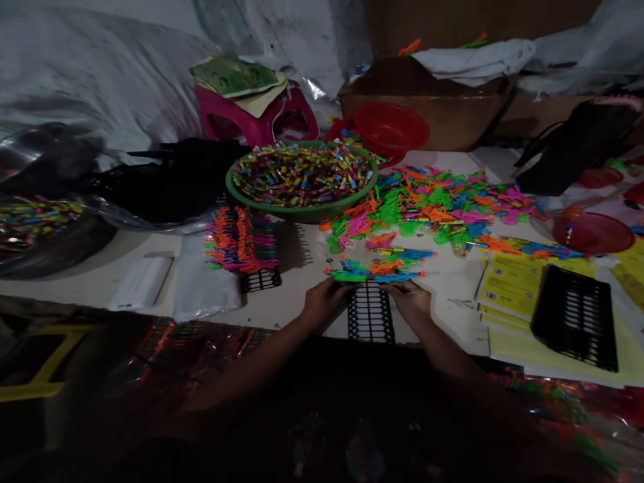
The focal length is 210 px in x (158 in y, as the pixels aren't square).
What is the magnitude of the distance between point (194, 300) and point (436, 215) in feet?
1.98

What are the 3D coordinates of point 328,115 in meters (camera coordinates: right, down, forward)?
(0.030, -0.724, 0.922)

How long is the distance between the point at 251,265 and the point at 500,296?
0.51 metres

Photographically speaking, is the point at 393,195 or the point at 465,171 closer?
the point at 393,195

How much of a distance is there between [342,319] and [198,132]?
86.7cm

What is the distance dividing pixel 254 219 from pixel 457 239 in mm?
481

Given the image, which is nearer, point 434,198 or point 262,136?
point 434,198

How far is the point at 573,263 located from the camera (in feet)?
1.36

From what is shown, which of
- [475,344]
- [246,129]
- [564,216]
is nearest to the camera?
[475,344]

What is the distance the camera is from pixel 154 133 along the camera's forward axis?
2.175ft

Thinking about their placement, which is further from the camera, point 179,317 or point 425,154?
point 425,154

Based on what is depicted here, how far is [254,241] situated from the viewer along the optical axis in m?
0.42

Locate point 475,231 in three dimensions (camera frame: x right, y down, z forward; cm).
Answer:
(38.2, -3.4, 48.7)

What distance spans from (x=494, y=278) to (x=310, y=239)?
17.39 inches

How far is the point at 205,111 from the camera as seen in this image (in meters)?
0.67

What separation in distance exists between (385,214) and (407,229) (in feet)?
0.26

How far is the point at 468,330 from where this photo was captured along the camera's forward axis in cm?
37.1

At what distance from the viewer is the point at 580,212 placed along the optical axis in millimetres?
418

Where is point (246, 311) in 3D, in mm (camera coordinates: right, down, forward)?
(-150, 188, 454)

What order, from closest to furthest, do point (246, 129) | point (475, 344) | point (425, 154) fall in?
1. point (475, 344)
2. point (246, 129)
3. point (425, 154)

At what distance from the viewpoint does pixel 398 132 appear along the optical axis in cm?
64.4

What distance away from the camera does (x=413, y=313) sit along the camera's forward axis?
1.162ft

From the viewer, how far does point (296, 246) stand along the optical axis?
0.55m
